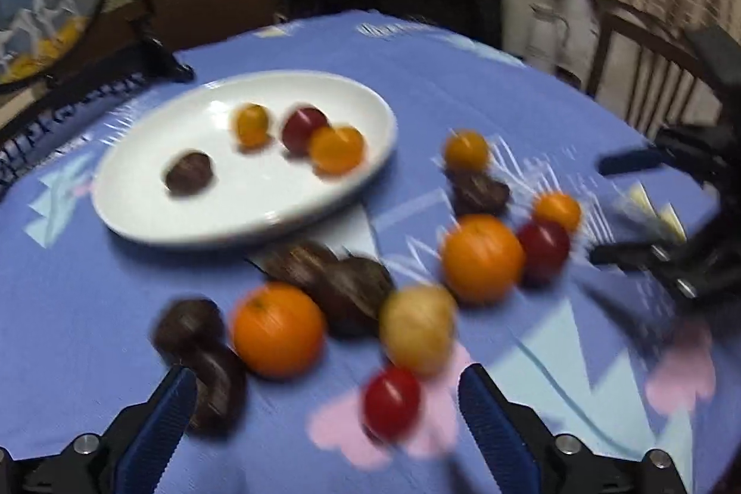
In this photo, which way should my eyes move to go from the orange at (x=277, y=325) to the red cherry tomato at (x=392, y=395), right or left?
Options: right | left
right
If you flipped this picture across its horizontal axis, on which side of the orange at (x=277, y=325) would the red cherry tomato at (x=392, y=395) be: right or left?
Options: right | left
right
The white plate at (x=257, y=193) gets reached by a sideways scan starting at the image centre if the scan goes which way, right or left?
Options: right | left
left
Suppose a toy car drives from the white plate at (x=257, y=193) straight to the photo's right side. Does it have to cross the middle of the photo?
Options: yes | no
yes
